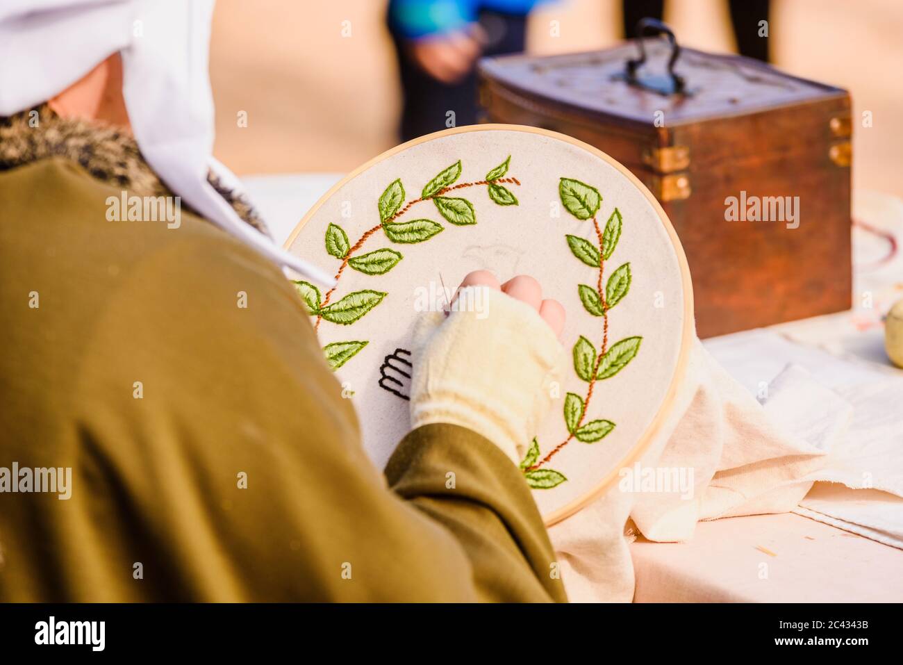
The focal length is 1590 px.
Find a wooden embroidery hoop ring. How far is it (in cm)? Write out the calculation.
Location: (683, 272)
Edges: (442, 131), (669, 413)
Apparent size = √((669 - 442)² + (413 - 131)²) = 362 px
Actual size ≈ 21.4 cm
Distance = focal length · actual size / apparent size = 1590 · 21.4 / 362 = 94.0 cm
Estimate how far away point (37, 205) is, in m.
0.772
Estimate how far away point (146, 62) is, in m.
0.795
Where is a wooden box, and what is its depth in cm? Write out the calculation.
Location: (710, 166)
Edges: (493, 58), (851, 267)
Apparent size = √((851 - 493)² + (267 - 58)²) = 415 px
Actual size ≈ 39.3 cm
Distance = focal length · actual size / apparent size = 1590 · 39.3 / 415 = 150.6 cm
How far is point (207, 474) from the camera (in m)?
0.752
